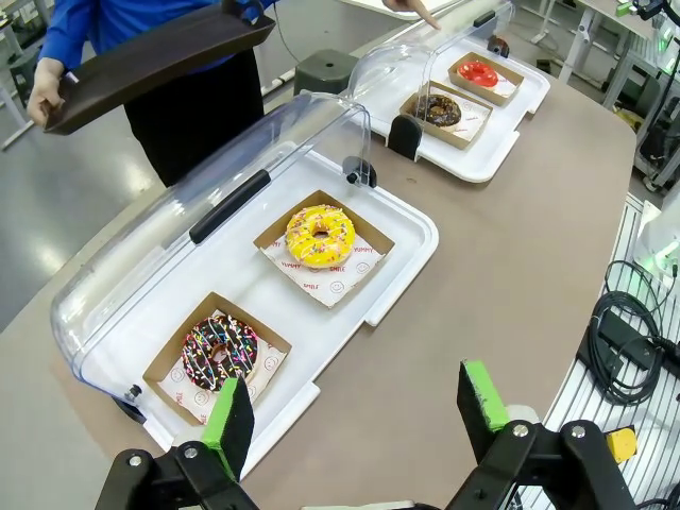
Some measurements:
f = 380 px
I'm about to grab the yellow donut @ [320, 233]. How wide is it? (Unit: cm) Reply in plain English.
In reality, the yellow donut @ [320, 233] is 9 cm wide.

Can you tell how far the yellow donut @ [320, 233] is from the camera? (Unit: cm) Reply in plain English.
In camera coordinates, the yellow donut @ [320, 233] has a depth of 52 cm.

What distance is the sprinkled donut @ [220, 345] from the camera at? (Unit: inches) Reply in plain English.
The sprinkled donut @ [220, 345] has a depth from the camera of 17 in.

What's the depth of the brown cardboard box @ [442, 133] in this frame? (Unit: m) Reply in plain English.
The camera is separated from the brown cardboard box @ [442, 133] by 0.63 m.

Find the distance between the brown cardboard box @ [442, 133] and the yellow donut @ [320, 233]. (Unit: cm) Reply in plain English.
Measured in 3D, the distance from the brown cardboard box @ [442, 133] to the yellow donut @ [320, 233] is 30 cm.

